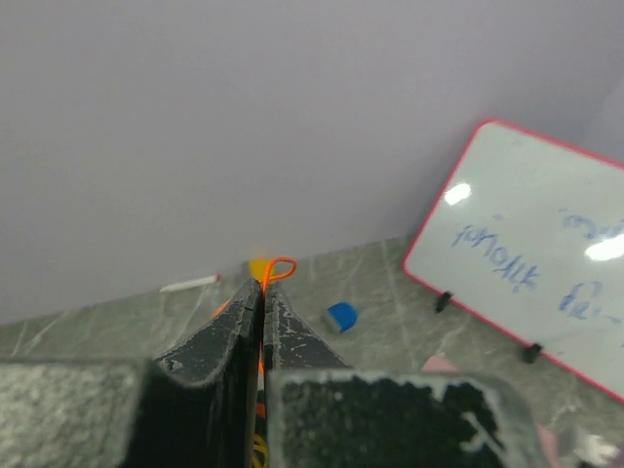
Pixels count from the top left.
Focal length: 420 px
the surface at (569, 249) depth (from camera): 66.0 centimeters.
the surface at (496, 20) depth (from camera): 59.3 centimeters.
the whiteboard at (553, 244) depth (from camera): 66.9 centimeters.
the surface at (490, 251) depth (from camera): 71.0 centimeters.
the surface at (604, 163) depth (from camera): 64.2 centimeters.
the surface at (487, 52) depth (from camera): 62.5 centimeters.
